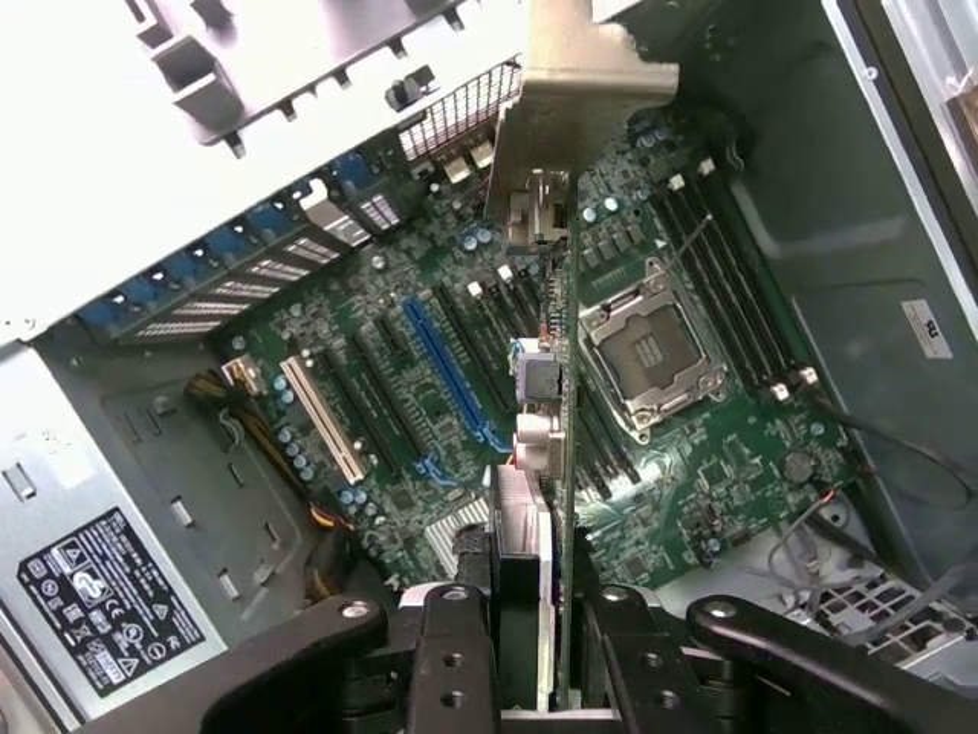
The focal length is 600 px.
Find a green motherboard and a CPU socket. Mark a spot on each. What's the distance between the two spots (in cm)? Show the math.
Green motherboard: at (714, 473), depth ≈ 38.9 cm
CPU socket: at (657, 363), depth ≈ 37.9 cm
Gap across the image ≈ 8.1 cm
Depth gap = 38.9 - 37.9 = 1.0 cm
Distance = √(gap across the image² + depth gap²) = √(8.1² + 1.0²) = 8.2 cm
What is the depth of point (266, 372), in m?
0.37
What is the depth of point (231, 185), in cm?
22.0
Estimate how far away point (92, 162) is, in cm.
37.8
